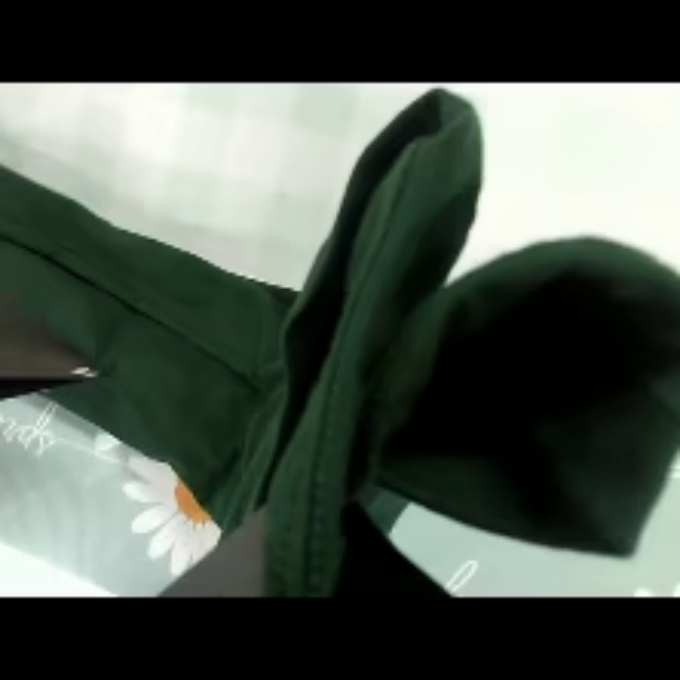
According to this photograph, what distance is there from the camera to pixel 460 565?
430 mm

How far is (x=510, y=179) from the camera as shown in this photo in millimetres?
414

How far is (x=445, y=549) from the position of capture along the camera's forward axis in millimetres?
432

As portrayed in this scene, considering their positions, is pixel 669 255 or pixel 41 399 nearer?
pixel 669 255

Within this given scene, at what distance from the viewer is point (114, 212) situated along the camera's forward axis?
0.489 m

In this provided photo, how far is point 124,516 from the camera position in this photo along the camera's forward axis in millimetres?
499

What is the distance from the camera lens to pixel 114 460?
1.634 feet

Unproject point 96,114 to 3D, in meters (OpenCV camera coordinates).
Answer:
(-0.170, -0.157, 0.490)

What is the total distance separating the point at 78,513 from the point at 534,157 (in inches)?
15.62

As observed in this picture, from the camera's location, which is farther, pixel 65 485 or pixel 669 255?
pixel 65 485

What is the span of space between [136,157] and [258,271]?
121mm

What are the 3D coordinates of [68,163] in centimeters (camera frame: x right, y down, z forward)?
(-19.4, -12.6, 49.9)

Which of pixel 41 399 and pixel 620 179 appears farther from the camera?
pixel 41 399

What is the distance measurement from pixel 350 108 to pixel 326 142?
0.080 feet

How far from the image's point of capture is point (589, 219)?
40.3cm

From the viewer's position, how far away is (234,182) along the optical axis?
0.463 m

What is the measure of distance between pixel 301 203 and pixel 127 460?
22.1 centimetres

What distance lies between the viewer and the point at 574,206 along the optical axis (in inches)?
15.94

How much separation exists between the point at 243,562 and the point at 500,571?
318 millimetres

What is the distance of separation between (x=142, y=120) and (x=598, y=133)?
289 mm

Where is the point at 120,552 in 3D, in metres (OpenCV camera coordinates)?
(-0.161, 0.157, 0.502)
